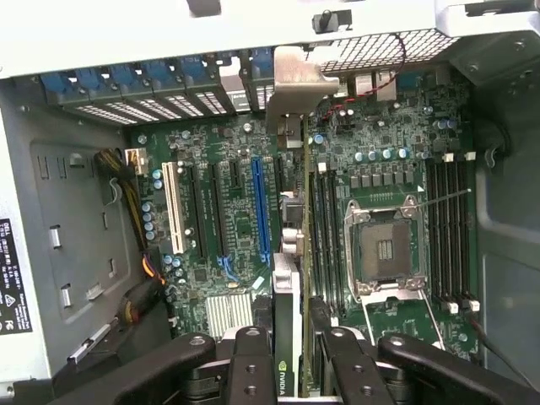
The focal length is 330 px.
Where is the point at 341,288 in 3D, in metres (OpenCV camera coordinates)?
(0.071, 0.080, 0.326)

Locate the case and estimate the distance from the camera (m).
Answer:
(75, 211), 0.228 m

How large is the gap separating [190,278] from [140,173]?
0.368 ft

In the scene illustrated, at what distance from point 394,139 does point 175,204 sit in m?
0.215

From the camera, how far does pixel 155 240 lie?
32.3 cm

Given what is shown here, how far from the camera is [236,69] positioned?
8.02 inches

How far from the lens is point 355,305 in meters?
0.329

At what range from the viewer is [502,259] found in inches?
11.53

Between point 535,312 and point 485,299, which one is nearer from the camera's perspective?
point 535,312

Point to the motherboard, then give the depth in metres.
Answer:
(211, 228), 0.322 metres

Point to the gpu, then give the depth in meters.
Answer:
(288, 308), 0.136 meters

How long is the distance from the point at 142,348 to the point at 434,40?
12.24 inches

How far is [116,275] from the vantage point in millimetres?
277

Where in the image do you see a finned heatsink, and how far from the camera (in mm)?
(228, 310), 325 mm

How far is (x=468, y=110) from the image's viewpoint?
310 millimetres

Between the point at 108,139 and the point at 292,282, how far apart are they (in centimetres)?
22.5

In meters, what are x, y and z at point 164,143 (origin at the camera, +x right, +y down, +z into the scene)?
(-0.099, -0.060, 0.315)

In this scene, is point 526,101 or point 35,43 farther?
point 526,101

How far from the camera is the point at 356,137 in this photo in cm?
31.4

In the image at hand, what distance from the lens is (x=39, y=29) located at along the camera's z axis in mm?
162

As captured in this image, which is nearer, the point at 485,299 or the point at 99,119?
the point at 99,119

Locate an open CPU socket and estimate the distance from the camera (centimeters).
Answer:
(383,248), 32.4 centimeters
